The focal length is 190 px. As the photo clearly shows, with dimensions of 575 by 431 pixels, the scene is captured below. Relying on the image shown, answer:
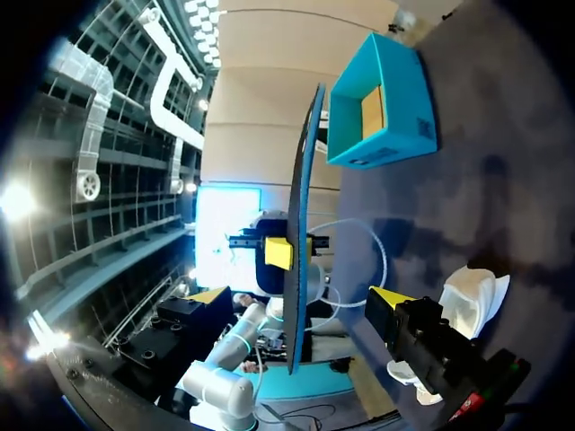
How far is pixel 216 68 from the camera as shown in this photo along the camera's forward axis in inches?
177.12

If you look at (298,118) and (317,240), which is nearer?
(317,240)

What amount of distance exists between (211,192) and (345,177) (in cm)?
137.7

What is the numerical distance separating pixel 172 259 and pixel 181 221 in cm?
145.3

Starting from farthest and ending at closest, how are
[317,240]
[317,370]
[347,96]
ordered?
[317,370], [347,96], [317,240]

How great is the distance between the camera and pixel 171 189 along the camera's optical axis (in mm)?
5022

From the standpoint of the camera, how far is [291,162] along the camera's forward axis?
1935 millimetres

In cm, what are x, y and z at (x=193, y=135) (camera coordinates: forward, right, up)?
(481.6, -334.7, 269.2)

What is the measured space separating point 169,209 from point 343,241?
267.93 inches

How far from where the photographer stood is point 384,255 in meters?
0.497

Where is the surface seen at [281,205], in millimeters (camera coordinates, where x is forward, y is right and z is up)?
(2008, -198, 167)

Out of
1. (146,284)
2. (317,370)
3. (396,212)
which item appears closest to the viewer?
(396,212)

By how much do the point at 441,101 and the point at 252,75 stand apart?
6.996ft

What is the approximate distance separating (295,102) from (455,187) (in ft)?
6.529

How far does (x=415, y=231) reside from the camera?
0.381 metres

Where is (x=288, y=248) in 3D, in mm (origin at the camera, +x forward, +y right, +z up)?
(153, -9, -22)

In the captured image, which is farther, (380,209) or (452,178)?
(380,209)

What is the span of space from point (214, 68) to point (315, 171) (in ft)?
20.456

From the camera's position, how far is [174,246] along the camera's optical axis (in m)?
5.687

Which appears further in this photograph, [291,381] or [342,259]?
[291,381]

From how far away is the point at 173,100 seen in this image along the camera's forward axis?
407.1 cm

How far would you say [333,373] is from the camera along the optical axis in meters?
1.994

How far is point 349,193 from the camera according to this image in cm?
77.0
